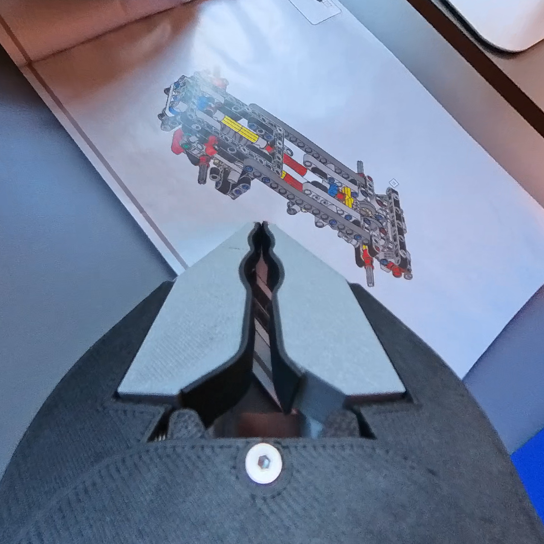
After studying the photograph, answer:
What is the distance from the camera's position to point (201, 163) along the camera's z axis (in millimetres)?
153

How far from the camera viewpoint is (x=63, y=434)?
0.190ft

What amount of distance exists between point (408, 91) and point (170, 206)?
0.169 metres

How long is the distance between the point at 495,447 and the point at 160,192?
0.148 metres

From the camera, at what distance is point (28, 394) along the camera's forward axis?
0.121 metres

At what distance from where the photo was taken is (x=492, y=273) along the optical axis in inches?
6.94

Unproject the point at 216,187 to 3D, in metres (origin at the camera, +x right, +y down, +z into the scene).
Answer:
(-0.029, -0.044, 0.152)

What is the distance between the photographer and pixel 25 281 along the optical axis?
0.129 m

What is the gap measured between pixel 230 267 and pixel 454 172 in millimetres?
163

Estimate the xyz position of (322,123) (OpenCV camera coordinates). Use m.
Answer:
(0.029, -0.088, 0.174)

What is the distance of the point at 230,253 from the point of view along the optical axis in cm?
11.0

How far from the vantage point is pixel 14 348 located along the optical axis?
12.3cm

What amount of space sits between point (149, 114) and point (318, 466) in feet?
0.557

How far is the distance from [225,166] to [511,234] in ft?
0.567

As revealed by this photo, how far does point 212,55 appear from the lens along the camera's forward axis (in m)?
0.168

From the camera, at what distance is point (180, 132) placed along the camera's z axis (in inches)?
6.07

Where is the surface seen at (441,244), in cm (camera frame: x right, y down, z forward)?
(9.5, -1.7, 17.4)
